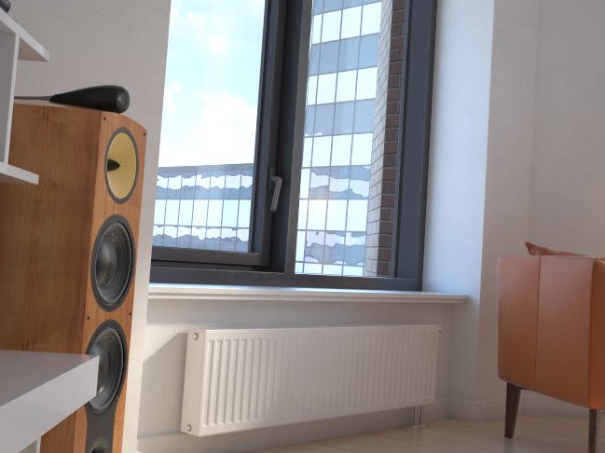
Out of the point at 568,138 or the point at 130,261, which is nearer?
the point at 130,261

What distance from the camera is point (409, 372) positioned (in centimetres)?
366

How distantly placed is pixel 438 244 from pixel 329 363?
117 cm

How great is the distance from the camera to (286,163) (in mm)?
3553

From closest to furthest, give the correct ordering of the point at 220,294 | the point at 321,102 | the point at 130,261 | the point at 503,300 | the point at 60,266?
the point at 60,266 → the point at 130,261 → the point at 220,294 → the point at 503,300 → the point at 321,102

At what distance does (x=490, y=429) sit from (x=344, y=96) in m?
1.70

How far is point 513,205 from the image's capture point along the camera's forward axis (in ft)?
13.9

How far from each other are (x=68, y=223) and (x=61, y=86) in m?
0.74

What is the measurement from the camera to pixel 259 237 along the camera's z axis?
3.53 m

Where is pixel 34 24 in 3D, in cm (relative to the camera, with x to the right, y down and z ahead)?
(-74, -56, 229)

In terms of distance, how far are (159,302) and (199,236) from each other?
0.57 m

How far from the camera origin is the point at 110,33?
2468 millimetres

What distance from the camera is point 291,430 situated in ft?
10.7

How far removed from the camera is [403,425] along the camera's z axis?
3.78 m

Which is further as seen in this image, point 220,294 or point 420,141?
point 420,141

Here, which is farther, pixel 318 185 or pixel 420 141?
pixel 420 141

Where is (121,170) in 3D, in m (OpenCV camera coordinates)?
(-0.42, -0.13, 1.93)

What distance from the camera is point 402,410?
3.78 meters

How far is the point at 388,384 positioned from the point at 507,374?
0.51 meters

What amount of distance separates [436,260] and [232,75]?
1.47 m

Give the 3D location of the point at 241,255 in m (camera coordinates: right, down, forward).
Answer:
(-0.25, 0.12, 3.43)

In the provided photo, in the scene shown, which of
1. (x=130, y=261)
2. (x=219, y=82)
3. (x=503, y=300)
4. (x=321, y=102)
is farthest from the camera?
(x=321, y=102)

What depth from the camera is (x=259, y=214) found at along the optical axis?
354 centimetres
